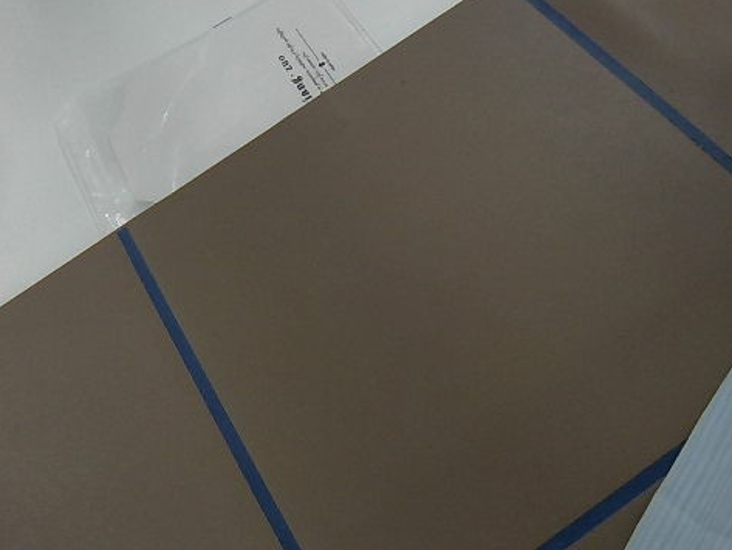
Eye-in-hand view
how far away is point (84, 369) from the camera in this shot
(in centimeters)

56.0 centimeters

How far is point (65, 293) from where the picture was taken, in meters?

0.597 meters

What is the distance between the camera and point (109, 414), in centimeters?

53.8 centimeters

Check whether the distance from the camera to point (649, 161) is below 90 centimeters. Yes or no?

yes

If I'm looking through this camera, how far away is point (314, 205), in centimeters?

57.9 centimeters

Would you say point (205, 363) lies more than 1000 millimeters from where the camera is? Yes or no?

no

